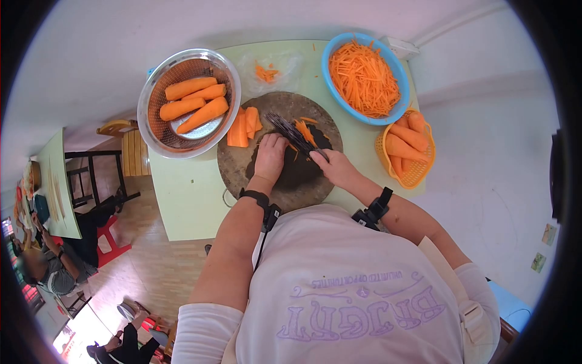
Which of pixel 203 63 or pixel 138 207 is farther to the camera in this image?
pixel 138 207

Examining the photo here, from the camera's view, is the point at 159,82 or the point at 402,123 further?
the point at 402,123

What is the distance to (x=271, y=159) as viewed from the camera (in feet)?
1.411

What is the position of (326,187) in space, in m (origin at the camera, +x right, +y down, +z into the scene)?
(0.129, 0.033, 0.515)

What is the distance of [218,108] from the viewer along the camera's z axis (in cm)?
45.6

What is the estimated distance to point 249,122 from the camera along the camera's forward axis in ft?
1.486

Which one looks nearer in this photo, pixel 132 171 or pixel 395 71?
pixel 395 71

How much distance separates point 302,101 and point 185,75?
36.2 cm

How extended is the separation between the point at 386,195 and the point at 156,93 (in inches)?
25.38

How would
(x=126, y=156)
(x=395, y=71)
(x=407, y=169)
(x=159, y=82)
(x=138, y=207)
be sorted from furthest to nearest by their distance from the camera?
(x=138, y=207), (x=126, y=156), (x=407, y=169), (x=395, y=71), (x=159, y=82)

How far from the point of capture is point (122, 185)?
95.6 centimetres

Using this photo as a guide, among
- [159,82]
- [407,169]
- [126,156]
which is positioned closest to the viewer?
[159,82]

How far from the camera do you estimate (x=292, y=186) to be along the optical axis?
0.508m

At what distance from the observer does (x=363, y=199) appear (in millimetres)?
359

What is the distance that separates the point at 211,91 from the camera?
0.451 meters

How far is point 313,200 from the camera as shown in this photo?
507mm

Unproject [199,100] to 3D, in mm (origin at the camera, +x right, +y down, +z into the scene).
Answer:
(-224, -208, 443)

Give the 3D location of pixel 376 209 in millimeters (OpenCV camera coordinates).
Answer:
(192, 67, 334)

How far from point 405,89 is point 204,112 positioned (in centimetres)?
60.4

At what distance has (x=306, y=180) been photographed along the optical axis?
1.667 ft

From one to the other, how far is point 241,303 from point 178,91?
1.738 ft

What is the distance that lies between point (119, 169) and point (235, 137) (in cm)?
111.2

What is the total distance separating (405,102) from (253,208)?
1.729ft
